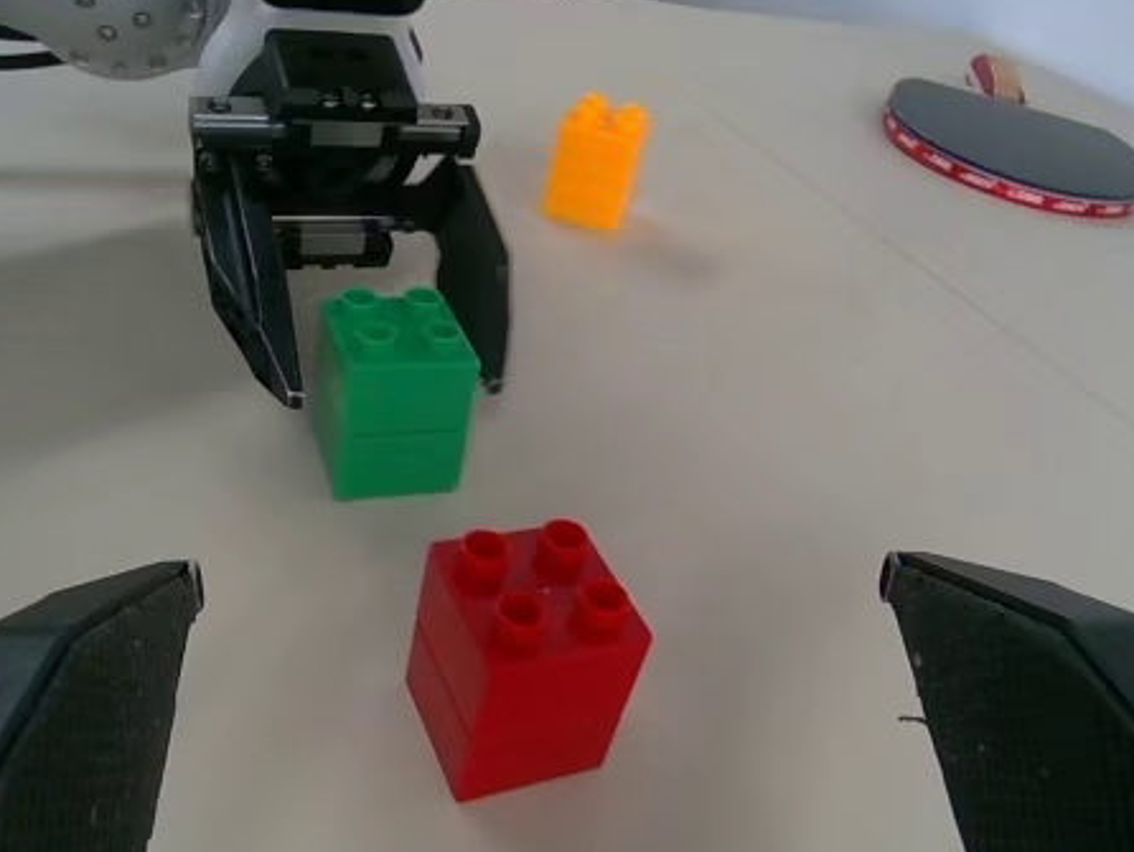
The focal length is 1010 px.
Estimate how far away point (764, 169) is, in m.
0.49
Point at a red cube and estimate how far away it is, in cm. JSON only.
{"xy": [530, 647], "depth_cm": 16.9}
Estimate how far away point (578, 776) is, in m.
0.20
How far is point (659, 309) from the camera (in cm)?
35.5
